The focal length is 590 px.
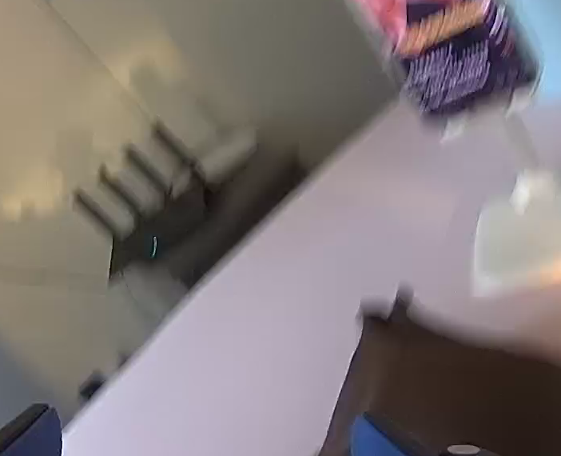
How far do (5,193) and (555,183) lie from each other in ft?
4.421

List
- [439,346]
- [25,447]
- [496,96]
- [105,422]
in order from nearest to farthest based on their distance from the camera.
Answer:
[25,447] < [439,346] < [496,96] < [105,422]

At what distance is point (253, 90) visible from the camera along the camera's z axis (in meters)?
1.647

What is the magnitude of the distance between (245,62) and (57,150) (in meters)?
0.575

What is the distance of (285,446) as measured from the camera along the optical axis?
1.095ft

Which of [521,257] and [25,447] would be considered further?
[521,257]

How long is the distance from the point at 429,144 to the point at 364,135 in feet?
0.380

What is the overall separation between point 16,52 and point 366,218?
1.243 metres

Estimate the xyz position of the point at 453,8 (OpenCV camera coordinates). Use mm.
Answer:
(92, -115, 289)

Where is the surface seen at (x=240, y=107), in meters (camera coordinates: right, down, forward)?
(-0.105, -0.334, 1.631)

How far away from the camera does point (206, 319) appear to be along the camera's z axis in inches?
20.44

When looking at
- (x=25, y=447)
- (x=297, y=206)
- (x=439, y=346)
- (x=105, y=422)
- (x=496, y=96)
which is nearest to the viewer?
(x=25, y=447)

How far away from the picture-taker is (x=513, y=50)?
28.5cm

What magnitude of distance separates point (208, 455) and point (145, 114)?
1.272 meters

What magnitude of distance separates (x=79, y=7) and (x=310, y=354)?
4.467 feet

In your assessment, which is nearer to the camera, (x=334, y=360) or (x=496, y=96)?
(x=496, y=96)

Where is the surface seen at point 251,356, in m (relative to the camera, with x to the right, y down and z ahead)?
(-0.021, 0.094, 0.430)

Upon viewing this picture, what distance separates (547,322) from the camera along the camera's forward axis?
0.941 feet

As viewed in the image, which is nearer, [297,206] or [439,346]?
[439,346]

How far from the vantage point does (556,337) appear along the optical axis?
275 millimetres

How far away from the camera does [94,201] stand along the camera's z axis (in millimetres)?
1379

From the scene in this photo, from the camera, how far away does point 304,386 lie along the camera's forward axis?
1.208ft

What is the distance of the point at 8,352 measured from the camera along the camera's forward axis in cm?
140.0
